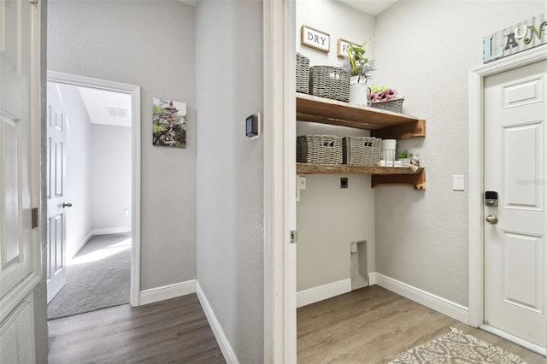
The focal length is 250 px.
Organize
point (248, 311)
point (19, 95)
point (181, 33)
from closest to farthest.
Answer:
point (19, 95) → point (248, 311) → point (181, 33)

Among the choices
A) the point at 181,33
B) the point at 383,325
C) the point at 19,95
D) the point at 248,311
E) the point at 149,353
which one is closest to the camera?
the point at 19,95

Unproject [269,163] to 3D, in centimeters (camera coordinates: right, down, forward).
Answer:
(-2, -8, 109)

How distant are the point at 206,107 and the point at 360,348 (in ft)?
7.29

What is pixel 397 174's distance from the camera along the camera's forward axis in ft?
8.16

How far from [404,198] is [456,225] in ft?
1.64

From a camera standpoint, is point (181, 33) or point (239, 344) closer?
point (239, 344)

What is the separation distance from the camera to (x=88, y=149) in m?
4.86

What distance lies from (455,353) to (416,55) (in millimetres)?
2477

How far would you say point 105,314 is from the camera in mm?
2146

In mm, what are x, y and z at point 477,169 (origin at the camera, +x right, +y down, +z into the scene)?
(1591, -97, 1925)

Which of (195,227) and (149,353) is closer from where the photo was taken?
(149,353)

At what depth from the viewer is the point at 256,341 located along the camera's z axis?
1.24 metres

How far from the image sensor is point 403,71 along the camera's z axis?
2.48 metres

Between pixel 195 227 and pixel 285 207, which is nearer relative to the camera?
pixel 285 207

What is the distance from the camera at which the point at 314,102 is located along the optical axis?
70.9 inches

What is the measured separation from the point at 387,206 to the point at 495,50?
1.53 meters

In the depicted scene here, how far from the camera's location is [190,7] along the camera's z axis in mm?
2566

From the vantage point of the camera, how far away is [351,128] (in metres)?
2.56

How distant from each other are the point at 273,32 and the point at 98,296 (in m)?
2.83

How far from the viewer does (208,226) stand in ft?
6.89

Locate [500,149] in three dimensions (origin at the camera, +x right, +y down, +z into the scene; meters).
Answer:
(1.71, -0.25, 1.85)

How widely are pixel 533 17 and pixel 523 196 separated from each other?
4.00 ft
